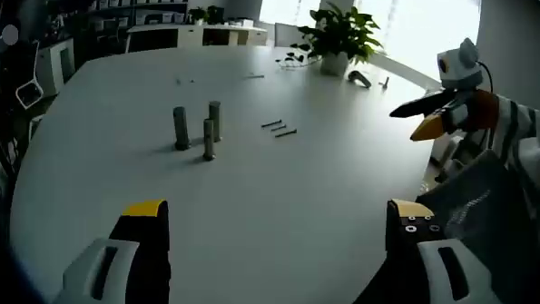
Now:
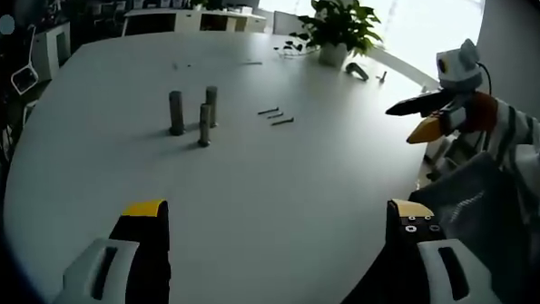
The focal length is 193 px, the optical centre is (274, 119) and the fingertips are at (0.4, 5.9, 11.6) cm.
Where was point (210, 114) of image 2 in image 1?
[213, 128]
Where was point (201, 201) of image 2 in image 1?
[207, 213]
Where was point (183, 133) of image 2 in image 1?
[189, 148]
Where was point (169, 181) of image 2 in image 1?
[174, 193]
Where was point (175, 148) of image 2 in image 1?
[180, 162]
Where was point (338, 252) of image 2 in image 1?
[343, 257]
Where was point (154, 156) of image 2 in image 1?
[159, 170]
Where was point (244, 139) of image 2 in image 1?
[248, 152]
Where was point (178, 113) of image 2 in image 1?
[182, 129]
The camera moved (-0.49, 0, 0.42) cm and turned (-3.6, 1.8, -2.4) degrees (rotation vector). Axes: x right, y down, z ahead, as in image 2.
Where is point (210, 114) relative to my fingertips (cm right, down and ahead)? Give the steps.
Match in image 1: (213, 128)
Lens distortion: small
With the camera's turn undone = (213, 128) rotated by (3.6, -1.8, 2.4) degrees = (206, 113)
Disparity in x = 206 - 210 = -4 px, too small to triangulate
Depth: about 24.1 cm
Right of the camera: about -8.3 cm
Down from the camera: about -0.7 cm
From the fingertips = (right, down, depth) - fingertips = (-8.3, -0.7, 24.1) - (0.4, 5.9, 11.6) = (-8.7, -6.6, 12.5) cm
Between the fingers? no
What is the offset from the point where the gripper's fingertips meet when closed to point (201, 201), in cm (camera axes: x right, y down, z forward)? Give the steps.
Match in image 1: (207, 213)
Lens distortion: too large to triangulate
Depth: about 18.9 cm
Right of the camera: about -8.0 cm
Down from the camera: about 9.1 cm
From the fingertips = (right, down, depth) - fingertips = (-8.0, 9.1, 18.9) - (0.4, 5.9, 11.6) = (-8.4, 3.2, 7.3) cm
Between the fingers? no
